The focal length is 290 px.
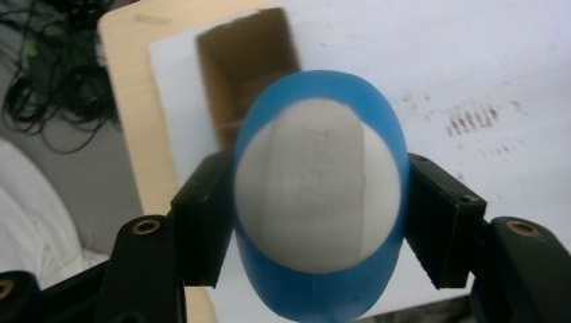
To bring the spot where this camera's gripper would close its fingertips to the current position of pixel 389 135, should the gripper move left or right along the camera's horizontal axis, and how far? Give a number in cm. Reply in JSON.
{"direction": "right", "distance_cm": 1.9}

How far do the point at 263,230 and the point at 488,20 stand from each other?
511 mm

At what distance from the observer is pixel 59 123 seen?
1.231 meters

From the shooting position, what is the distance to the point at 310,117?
0.241 ft

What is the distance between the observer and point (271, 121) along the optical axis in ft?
0.256

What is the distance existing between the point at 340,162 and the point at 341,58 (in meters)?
0.412

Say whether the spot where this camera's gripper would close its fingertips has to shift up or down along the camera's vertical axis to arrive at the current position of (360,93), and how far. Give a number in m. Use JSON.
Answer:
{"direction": "up", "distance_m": 0.027}

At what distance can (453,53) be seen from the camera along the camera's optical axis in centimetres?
42.7

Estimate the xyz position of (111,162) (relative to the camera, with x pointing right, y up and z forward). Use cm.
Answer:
(-71.8, -0.1, 119.4)

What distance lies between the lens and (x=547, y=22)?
41.4cm

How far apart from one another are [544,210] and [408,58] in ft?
0.945

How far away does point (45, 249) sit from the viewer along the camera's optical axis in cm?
115.4

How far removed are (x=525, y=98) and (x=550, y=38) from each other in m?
0.091

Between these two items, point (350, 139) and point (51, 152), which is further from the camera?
point (51, 152)

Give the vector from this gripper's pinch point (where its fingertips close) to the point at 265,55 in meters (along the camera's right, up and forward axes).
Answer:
(-0.036, 0.146, 0.268)

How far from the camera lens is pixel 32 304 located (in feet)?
0.184

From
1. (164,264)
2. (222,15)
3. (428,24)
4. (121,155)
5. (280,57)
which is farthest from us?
(121,155)

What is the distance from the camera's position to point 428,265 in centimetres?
8.5

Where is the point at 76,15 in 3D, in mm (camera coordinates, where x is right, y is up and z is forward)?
(-864, 603, 1193)

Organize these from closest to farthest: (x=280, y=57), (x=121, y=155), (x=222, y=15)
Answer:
(x=280, y=57) → (x=222, y=15) → (x=121, y=155)

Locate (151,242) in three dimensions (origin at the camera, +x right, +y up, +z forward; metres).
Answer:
(-0.031, -0.018, 0.066)

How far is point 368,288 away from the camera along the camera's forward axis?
0.284 ft

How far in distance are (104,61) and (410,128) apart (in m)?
1.234

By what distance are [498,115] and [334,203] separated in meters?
0.462

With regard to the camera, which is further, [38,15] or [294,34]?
[38,15]

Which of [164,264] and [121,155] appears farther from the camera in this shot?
[121,155]

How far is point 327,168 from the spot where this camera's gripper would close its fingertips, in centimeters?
4.3
